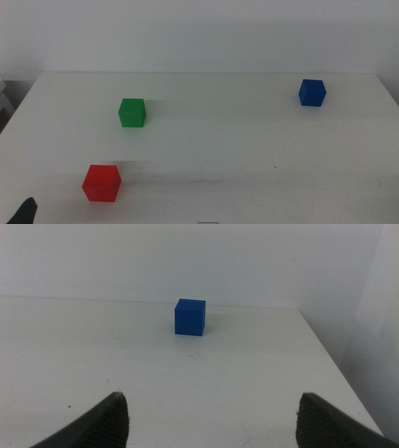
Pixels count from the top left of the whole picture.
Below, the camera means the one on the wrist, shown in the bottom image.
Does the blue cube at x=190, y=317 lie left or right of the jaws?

left

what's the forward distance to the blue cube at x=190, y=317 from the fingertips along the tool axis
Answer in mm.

370

